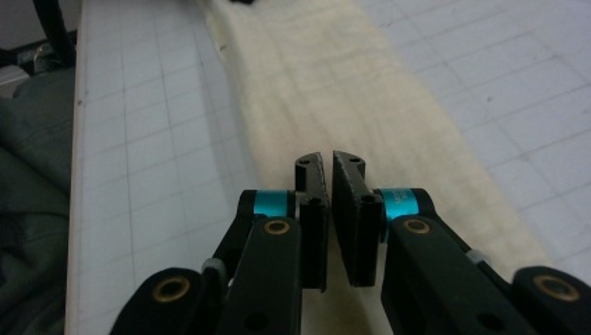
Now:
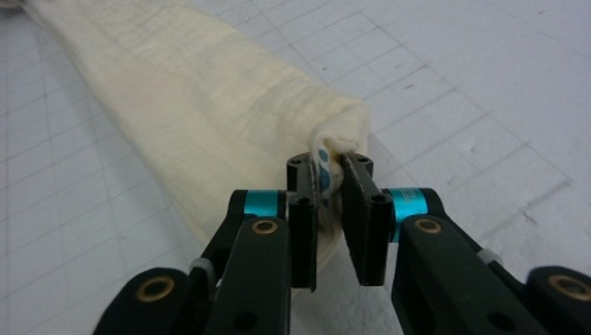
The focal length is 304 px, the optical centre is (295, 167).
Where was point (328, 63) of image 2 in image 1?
[493, 93]
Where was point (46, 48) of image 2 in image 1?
[162, 21]
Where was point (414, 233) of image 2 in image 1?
on the gripper
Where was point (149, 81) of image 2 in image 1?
[281, 80]
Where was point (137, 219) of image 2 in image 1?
hidden
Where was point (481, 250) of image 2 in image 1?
on the gripper
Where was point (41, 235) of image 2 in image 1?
[166, 238]
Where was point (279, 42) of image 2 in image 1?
[430, 57]
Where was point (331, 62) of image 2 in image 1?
[497, 92]
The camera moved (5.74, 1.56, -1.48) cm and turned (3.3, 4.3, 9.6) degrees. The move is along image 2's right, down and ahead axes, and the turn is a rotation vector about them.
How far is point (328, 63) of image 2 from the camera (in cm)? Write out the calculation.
Match in image 1: (493, 93)
Lens distortion: small
With the camera's turn undone = (493, 93) rotated by (-3.3, -4.3, -9.6) degrees = (447, 86)
Parallax in x = 447 - 328 = 119 px
Pixels from centre = 447 - 295 = 152 px
Depth = (focal length * move right - pixels from centre * move ahead) / parallax = (304 * 5.74 - 152 * (-1.48)) / 119 = (1744.96 - (-224.96)) / 119 = 1969.92 / 119 = 16.6 cm
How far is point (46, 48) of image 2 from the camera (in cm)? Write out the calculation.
Match in image 1: (162, 21)
Lens distortion: small
With the camera's turn undone = (162, 21) rotated by (-3.3, -4.3, -9.6) degrees = (116, 63)
Parallax in x = 116 - 46 = 70 px
Pixels from centre = 116 - 295 = -179 px
Depth = (focal length * move right - pixels from centre * move ahead) / parallax = (304 * 5.74 - (-179) * (-1.48)) / 70 = (1744.96 - 264.92) / 70 = 1480.04 / 70 = 21.1 cm
